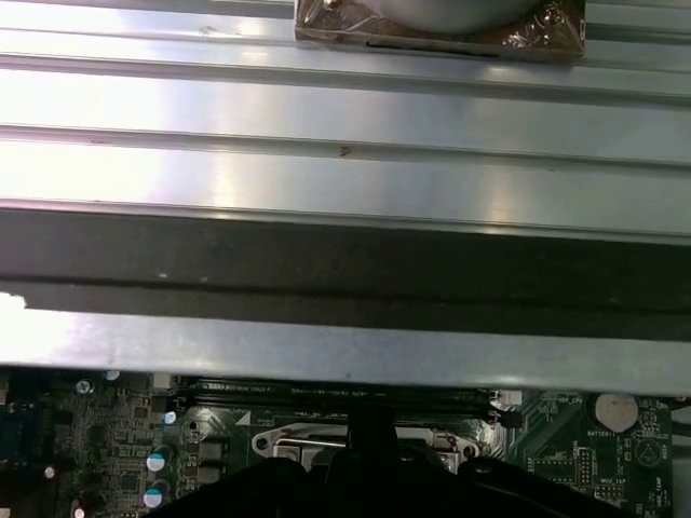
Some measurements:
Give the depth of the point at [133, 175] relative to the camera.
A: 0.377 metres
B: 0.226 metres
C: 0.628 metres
B
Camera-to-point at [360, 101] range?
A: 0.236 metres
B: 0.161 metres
A
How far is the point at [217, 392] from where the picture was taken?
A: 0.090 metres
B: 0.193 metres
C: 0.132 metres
B
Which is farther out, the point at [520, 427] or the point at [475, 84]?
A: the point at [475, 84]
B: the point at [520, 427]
A
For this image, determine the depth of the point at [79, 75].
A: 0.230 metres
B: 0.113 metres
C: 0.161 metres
A
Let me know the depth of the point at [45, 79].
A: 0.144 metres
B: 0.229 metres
B
